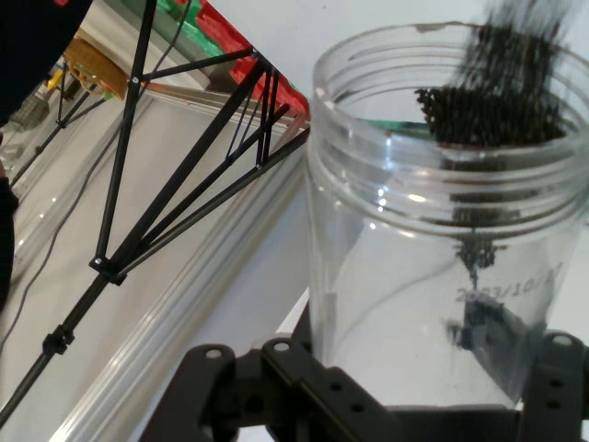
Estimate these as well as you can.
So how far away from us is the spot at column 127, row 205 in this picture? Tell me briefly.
Around 6.7 ft.

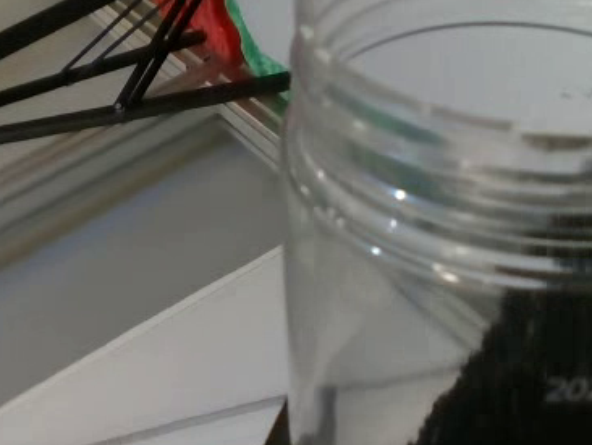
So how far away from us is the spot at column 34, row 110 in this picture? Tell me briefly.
Around 4.2 ft.

